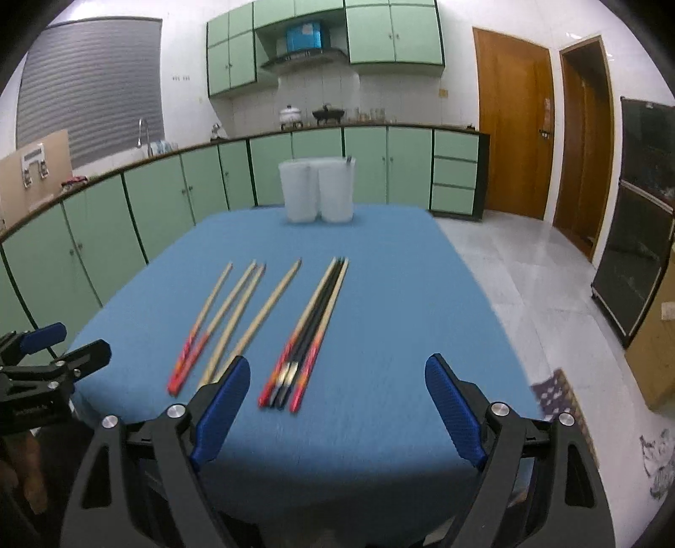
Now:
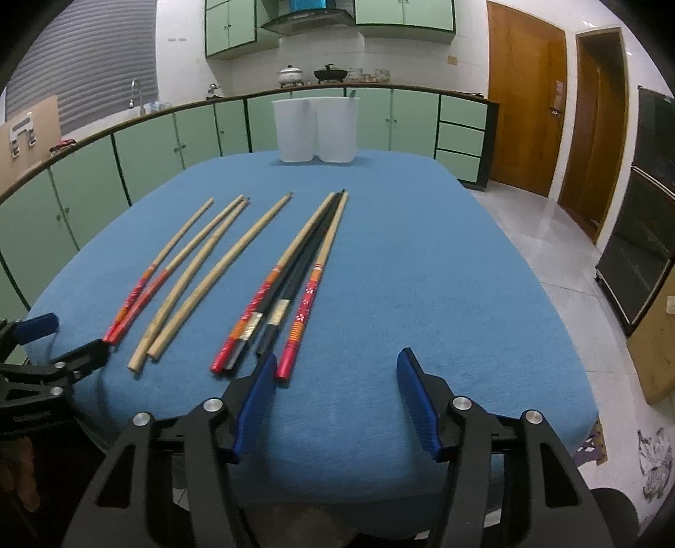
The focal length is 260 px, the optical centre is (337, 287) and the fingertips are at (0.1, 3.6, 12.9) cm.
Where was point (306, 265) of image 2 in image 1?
[314, 331]
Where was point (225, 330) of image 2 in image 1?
[264, 378]
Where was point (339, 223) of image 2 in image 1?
[340, 290]
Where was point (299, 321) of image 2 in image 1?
[305, 374]
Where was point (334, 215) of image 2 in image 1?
[336, 283]
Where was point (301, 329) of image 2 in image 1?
[307, 379]
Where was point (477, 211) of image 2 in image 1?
[458, 270]
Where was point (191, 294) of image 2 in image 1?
[232, 351]
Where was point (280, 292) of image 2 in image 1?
[299, 350]
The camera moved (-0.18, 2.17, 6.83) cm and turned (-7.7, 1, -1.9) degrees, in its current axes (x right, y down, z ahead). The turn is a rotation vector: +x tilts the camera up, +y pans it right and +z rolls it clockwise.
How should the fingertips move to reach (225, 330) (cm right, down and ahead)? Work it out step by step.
Match in image 1: (264, 378)
Lens distortion: small
Corrected for the turn = (264, 378) rotated by (7.7, -1, 1.9) degrees = (259, 338)
Disparity in x = 259 - 225 = 34 px
Pixels from centre = 259 - 337 = -78 px
Depth = (focal length * move right - pixels from centre * move ahead) / disparity = (260 * (-0.18) - (-78) * 6.83) / 34 = (-46.8 - (-532.74)) / 34 = 485.94 / 34 = 14.3 cm
Right of the camera: about -6.7 cm
Down from the camera: about 2.6 cm
From the fingertips = (right, down, depth) - fingertips = (-6.7, 2.6, 14.3) - (0.1, 3.6, 12.9) = (-6.8, -1.0, 1.4) cm
Between the fingers? no
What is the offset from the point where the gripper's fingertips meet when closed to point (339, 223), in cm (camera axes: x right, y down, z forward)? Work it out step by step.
Match in image 1: (340, 290)
Lens distortion: small
Corrected for the turn = (340, 290) rotated by (7.7, -1, 1.9) degrees = (336, 255)
Disparity in y = 255 - 223 = 32 px
Pixels from centre = 255 - 287 = -32 px
Depth = (focal length * move down - pixels from centre * move ahead) / disparity = (260 * 2.17 - (-32) * 6.83) / 32 = (564.2 - (-218.56)) / 32 = 782.76 / 32 = 24.5 cm
Right of the camera: about 0.2 cm
Down from the camera: about -6.2 cm
From the fingertips = (right, down, depth) - fingertips = (0.2, -6.2, 24.5) - (0.1, 3.6, 12.9) = (0.1, -9.8, 11.6) cm
Between the fingers? no
